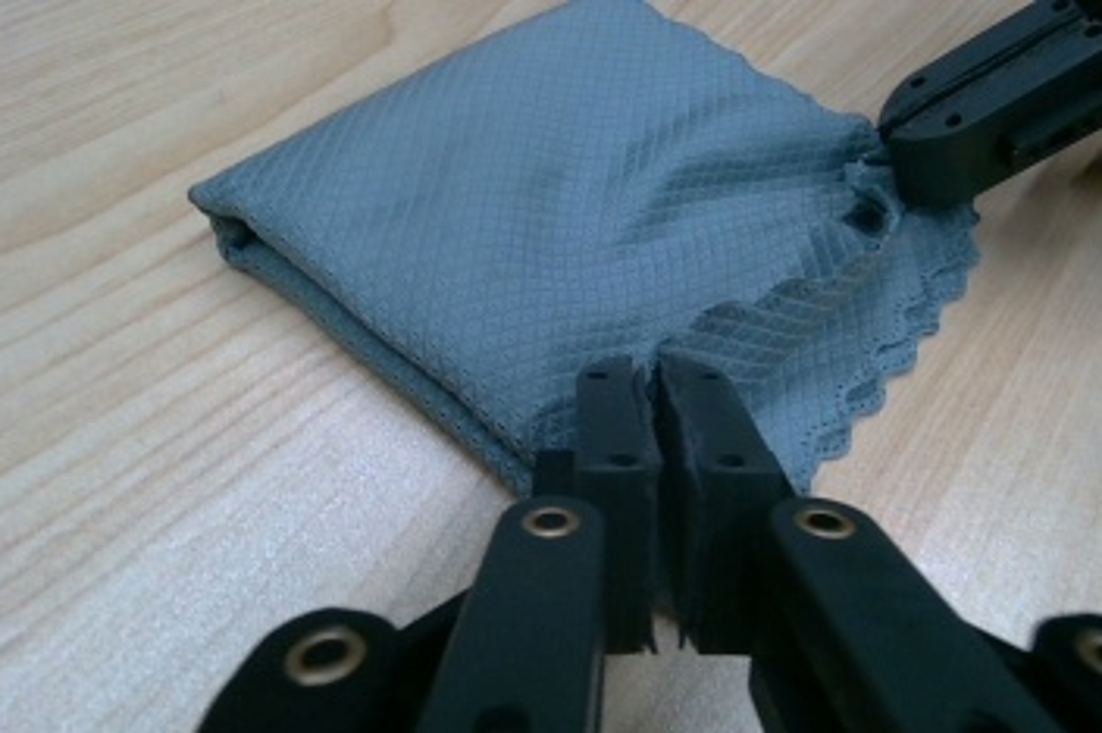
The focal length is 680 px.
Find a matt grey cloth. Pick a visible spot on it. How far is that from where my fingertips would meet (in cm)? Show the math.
Where the fingertips would meet: at (637, 421), depth ≈ 11.4 cm
Matt grey cloth: at (590, 198), depth ≈ 13.2 cm
Ahead = object depth - fingertip depth = 13.2 - 11.4 = 1.8 cm
Right of the fingertips ≈ -0.8 cm
Down from the fingertips ≈ -4.2 cm
Straight-line distance = √(ahead² + right² + down²) = √(1.8² + (-0.8)² + (-4.2)²) = 4.6 cm
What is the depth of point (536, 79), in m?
0.15
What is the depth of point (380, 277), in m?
0.10
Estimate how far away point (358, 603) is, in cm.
10.0
